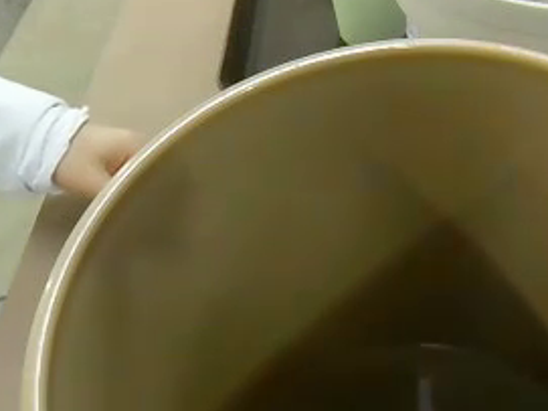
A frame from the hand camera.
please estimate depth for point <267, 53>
0.702 m
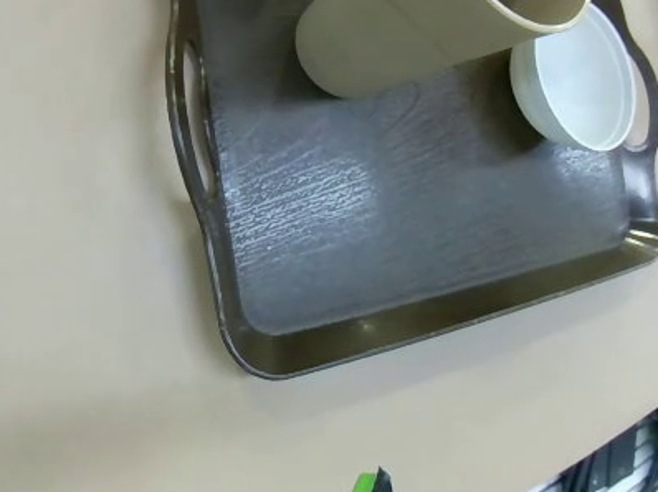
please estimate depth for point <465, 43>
0.242 m
